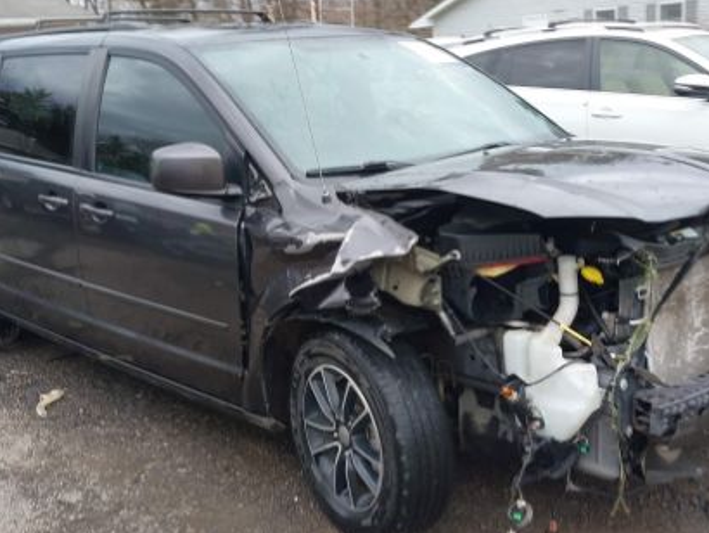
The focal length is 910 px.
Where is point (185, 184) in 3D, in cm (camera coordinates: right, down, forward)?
(-61, -30, 326)

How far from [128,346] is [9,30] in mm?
21870

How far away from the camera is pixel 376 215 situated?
303 cm

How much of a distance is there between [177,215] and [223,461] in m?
1.12

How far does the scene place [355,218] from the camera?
3021 millimetres

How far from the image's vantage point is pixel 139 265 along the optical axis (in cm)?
384

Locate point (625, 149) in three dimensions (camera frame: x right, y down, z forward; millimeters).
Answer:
(1039, -451, 3543)

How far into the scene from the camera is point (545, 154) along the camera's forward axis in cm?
350

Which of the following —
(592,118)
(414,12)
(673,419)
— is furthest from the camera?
(414,12)

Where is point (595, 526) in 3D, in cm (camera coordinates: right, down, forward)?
(86, 93, 334)

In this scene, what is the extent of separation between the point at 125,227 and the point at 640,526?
2.34 metres

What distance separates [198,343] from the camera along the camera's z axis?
369 cm

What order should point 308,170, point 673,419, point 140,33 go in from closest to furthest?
point 673,419 → point 308,170 → point 140,33

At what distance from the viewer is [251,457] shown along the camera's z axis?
398 centimetres

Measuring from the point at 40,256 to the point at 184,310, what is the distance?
1.21 metres

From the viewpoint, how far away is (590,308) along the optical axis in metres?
2.96

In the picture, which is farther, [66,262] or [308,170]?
[66,262]

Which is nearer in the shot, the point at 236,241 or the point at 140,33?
the point at 236,241

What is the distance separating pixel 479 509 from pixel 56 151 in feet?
8.35

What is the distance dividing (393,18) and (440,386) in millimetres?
32533

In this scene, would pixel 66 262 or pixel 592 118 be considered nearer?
pixel 66 262

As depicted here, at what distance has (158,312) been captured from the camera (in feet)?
12.5

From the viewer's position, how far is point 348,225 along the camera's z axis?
3011 mm
